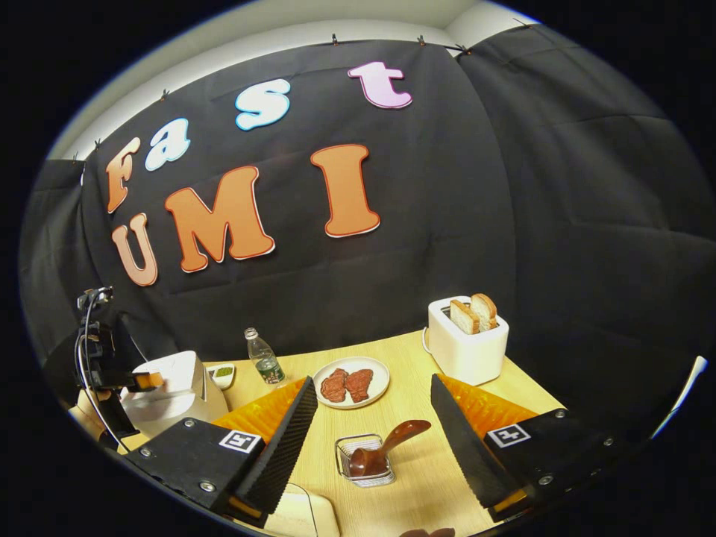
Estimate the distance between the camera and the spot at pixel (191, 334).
71.6cm.

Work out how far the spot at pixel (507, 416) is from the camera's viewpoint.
7.2cm.

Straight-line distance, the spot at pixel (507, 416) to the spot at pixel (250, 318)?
77.9cm.

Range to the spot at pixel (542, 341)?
62.1cm.

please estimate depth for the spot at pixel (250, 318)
71.8cm.

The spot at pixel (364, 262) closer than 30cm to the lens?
Nope.

